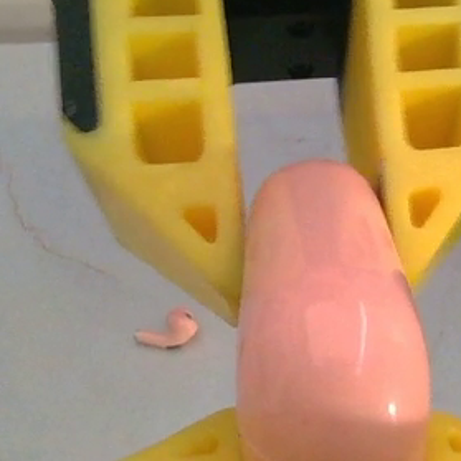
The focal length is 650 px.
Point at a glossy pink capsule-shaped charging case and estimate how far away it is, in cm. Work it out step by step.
Location: (332, 359)
Edge pixels: (237, 380), (430, 380)
Size in pixels = 430 - 237 = 193 px
True size ~ 2.0 cm
Depth = focal length * true size / size in pixels = 650 * 2.0 / 193 = 6.7 cm
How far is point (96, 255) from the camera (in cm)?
38.7
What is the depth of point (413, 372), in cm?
6.6
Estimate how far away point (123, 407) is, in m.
0.307
